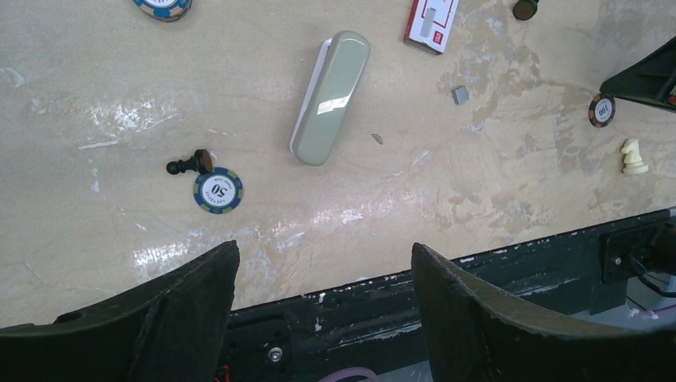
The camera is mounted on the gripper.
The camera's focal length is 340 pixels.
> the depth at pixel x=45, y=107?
~243 mm
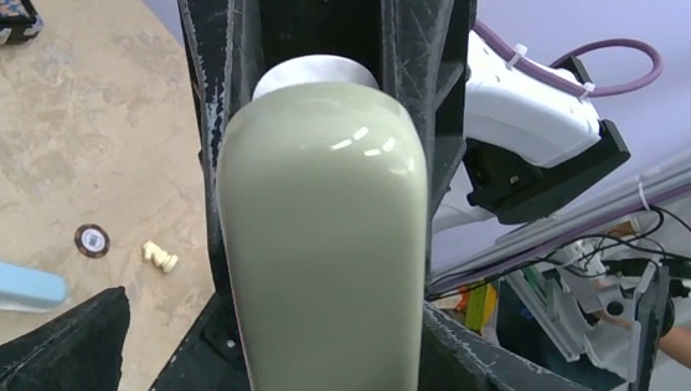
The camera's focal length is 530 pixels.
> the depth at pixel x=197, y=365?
~585 mm
